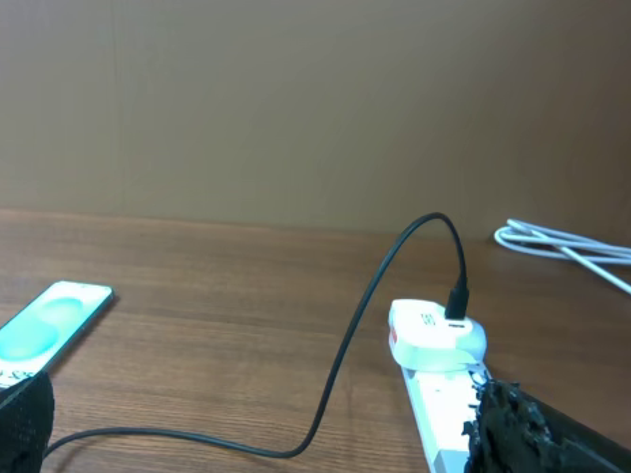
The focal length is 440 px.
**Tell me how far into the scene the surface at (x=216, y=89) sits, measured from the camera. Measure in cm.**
Roughly 54.9cm.

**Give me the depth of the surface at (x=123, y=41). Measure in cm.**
Roughly 51.7cm.

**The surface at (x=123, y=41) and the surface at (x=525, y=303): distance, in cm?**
Roughly 56.0cm.

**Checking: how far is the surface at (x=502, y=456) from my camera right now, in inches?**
Roughly 3.6in.

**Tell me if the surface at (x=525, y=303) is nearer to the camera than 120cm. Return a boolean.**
True

